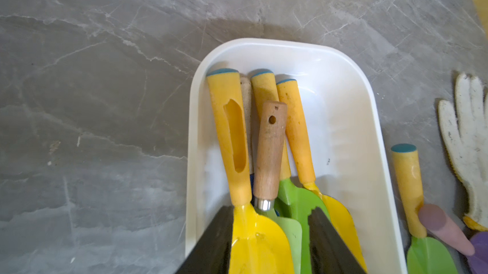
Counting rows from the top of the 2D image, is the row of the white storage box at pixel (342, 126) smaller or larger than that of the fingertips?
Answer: smaller
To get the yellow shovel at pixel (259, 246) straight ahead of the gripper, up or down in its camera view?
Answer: down
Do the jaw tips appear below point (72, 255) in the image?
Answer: no
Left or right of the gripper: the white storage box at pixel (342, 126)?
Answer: right
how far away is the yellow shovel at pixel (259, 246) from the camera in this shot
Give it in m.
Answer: 0.16
